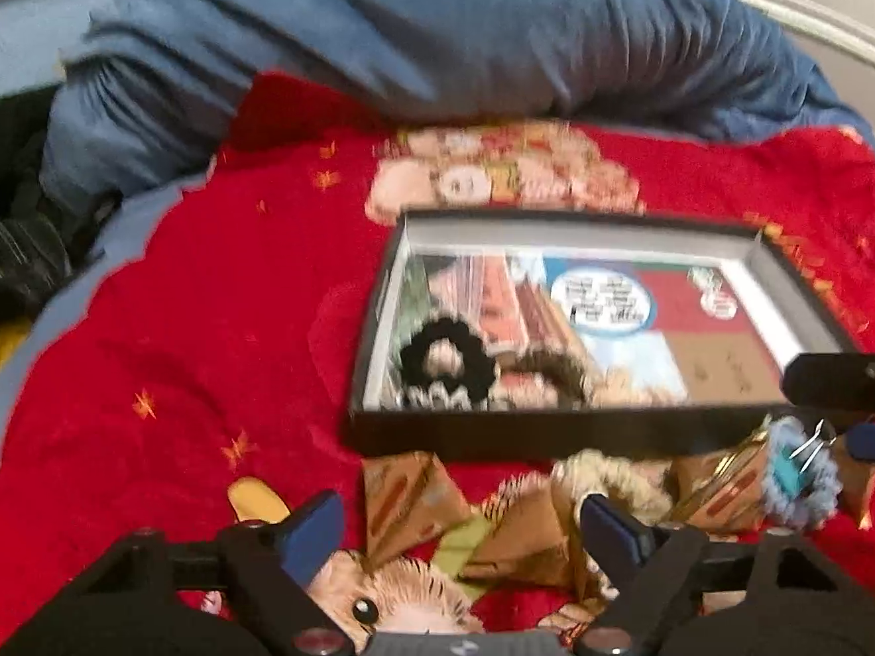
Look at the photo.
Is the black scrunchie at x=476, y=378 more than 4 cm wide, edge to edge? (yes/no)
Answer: Yes
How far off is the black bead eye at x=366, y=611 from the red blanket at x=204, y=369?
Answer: ~18.0 cm
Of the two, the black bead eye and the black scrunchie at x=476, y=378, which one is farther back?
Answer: The black scrunchie
